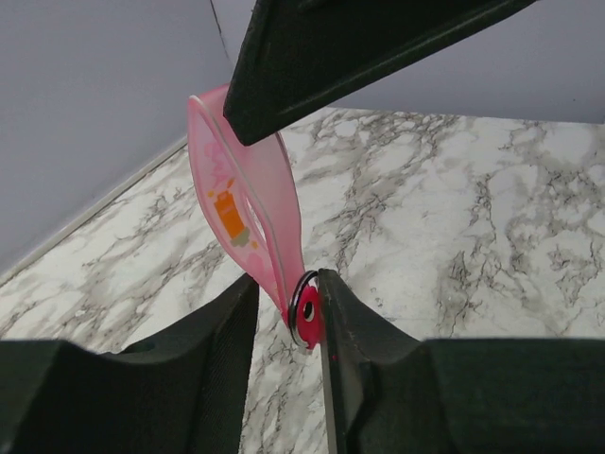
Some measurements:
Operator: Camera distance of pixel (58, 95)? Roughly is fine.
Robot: 20 inches
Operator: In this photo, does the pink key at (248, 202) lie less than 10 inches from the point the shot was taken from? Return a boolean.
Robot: true
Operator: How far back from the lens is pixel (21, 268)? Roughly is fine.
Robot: 19 inches
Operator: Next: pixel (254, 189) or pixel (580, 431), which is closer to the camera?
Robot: pixel (580, 431)
